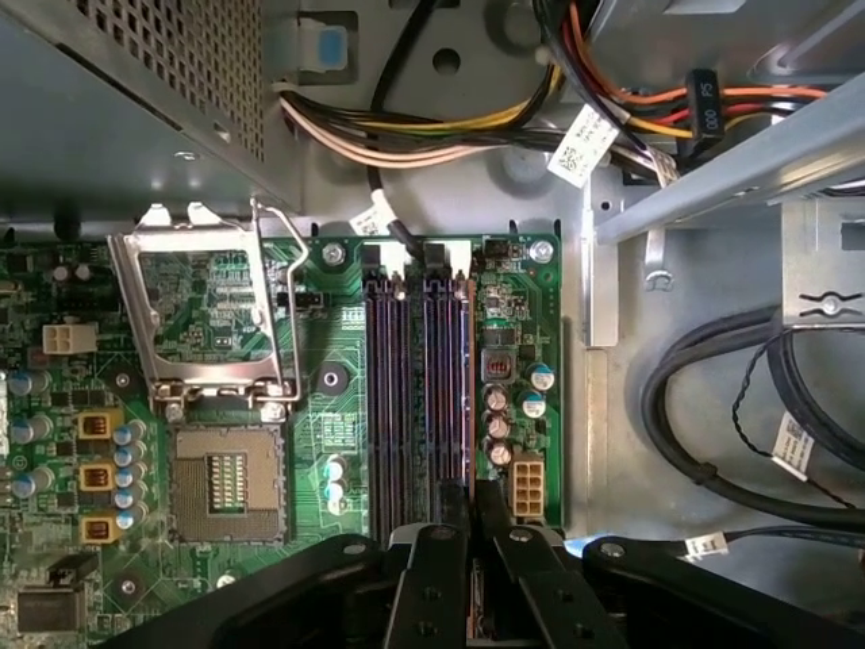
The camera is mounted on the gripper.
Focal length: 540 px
Question: is the open processor socket thinner than 2 in across
[A] No [B] Yes
Answer: B

